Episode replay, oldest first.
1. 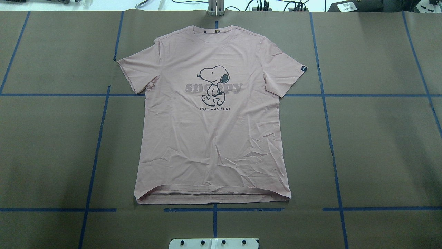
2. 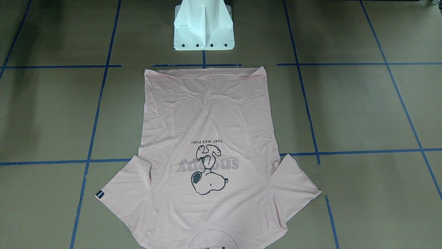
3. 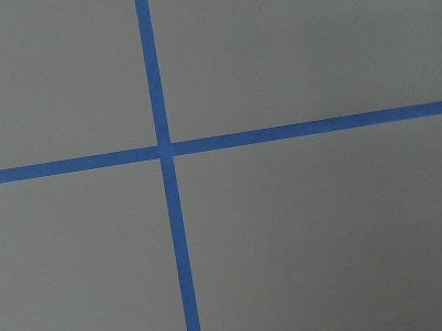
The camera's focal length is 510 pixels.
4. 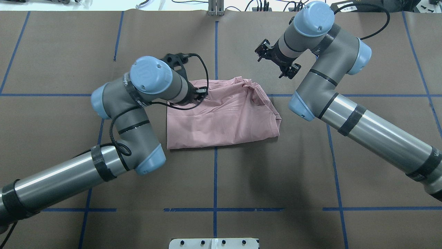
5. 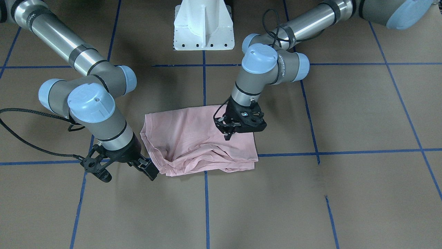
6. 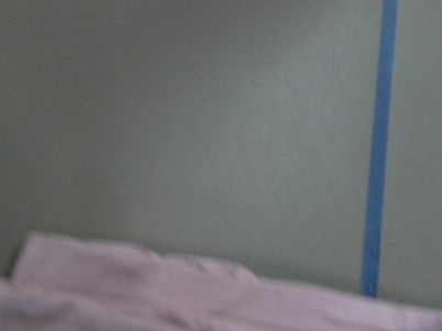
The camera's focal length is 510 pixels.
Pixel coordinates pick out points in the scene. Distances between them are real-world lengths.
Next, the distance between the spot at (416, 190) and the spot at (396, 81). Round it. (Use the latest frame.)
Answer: 3 in
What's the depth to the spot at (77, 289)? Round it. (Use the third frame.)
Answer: 14 in
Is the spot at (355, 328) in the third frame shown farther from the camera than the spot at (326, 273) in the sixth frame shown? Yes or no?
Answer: yes
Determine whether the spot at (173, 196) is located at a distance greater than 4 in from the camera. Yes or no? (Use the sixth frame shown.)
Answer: yes
